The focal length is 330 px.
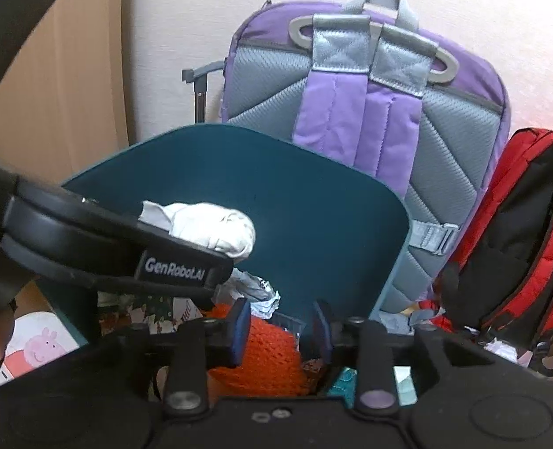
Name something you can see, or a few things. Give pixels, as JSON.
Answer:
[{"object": "orange knitted scrap", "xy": [267, 357]}]

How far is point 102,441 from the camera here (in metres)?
0.041

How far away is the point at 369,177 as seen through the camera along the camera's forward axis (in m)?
0.255

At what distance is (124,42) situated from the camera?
1.862ft

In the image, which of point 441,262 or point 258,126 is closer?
point 258,126

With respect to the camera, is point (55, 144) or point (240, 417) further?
point (55, 144)

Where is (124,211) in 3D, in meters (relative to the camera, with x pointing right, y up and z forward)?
(-0.134, 0.011, 0.269)

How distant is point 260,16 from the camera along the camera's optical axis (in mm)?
271

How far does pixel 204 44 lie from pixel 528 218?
59.6 centimetres

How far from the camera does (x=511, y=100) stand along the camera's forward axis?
0.362 meters

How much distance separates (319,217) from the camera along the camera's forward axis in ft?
0.988

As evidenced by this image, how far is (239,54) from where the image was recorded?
0.992 ft

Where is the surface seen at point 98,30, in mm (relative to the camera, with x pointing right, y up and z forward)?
(-322, 352, 453)

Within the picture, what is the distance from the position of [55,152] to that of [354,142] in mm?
699

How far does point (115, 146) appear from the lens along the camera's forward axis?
0.603 m

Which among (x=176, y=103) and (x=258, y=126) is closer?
(x=258, y=126)

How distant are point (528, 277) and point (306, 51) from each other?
41.4 cm

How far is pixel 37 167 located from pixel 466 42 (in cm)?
95.1
